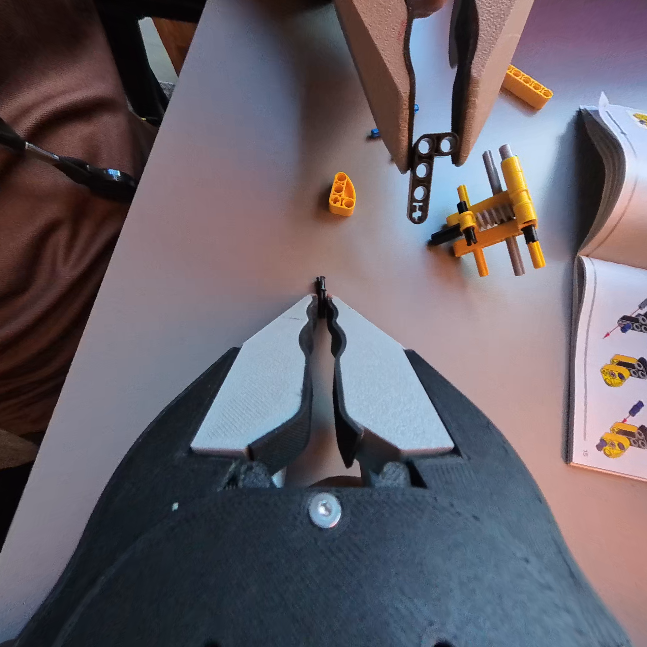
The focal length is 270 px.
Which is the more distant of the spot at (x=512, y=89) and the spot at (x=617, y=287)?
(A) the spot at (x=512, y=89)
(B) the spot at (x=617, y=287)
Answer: (A) the spot at (x=512, y=89)
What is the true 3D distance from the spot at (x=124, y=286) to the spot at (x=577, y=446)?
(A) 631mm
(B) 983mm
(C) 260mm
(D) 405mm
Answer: (C) 260mm
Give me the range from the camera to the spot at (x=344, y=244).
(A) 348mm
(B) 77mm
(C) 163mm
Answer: (C) 163mm
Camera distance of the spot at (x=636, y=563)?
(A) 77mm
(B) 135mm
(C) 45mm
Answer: (B) 135mm
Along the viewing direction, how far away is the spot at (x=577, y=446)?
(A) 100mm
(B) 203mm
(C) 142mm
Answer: (C) 142mm
